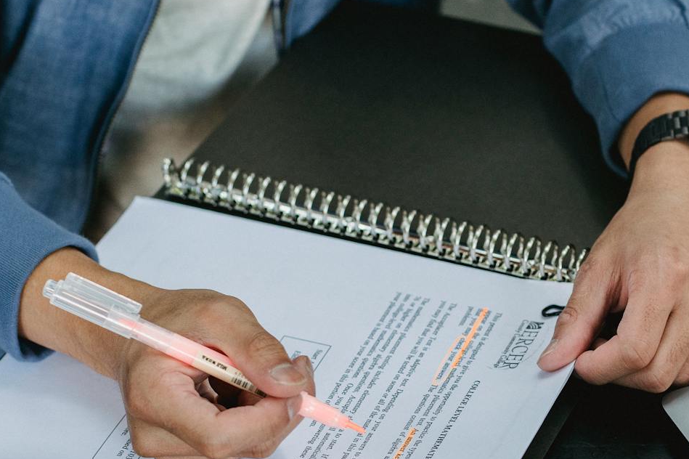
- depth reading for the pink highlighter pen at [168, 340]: 0.604 m
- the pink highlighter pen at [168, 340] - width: 0.010 m
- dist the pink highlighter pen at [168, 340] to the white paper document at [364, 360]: 0.098 m
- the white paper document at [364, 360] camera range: 0.651 m
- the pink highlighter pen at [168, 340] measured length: 0.162 m
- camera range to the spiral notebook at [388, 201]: 0.738 m
